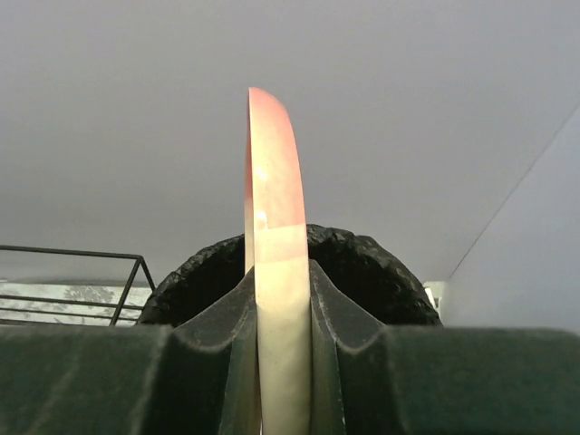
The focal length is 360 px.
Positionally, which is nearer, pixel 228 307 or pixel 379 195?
pixel 228 307

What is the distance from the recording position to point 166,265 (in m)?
0.549

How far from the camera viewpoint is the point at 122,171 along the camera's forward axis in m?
0.411

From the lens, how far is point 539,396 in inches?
1.18

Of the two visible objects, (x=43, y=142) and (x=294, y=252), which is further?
(x=43, y=142)

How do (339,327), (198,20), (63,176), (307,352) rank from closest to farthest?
1. (339,327)
2. (307,352)
3. (198,20)
4. (63,176)

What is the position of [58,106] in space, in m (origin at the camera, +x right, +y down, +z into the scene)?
(-0.229, -0.114, 0.348)

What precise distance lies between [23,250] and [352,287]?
34.1 cm

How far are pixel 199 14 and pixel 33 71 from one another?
0.543 feet

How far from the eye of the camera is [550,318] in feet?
1.272

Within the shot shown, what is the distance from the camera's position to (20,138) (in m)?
0.374

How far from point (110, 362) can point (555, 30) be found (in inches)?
16.95

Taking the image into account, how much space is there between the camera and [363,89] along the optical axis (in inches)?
13.66

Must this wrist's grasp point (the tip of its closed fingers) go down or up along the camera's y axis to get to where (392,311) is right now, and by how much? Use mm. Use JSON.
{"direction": "down", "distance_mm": 66}

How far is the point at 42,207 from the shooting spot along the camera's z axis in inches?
17.70

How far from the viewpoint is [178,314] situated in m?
0.320

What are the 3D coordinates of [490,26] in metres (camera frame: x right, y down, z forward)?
(0.180, -0.175, 0.315)

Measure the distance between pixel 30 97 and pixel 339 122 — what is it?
305 millimetres

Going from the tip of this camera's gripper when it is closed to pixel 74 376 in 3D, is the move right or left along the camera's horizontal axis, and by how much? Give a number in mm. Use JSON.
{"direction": "left", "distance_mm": 18}

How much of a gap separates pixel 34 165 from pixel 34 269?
0.261m

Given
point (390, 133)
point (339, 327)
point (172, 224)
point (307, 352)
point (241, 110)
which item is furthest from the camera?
point (172, 224)

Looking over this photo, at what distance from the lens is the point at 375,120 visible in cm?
37.3

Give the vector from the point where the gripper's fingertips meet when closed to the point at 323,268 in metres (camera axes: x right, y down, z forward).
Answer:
(0.037, 0.030, 0.225)

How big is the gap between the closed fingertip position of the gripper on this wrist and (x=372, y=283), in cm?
22.0

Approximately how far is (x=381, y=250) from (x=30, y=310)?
0.556 m

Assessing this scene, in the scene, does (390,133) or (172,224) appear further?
(172,224)

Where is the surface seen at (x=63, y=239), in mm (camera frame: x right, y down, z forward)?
(-320, 26, 498)
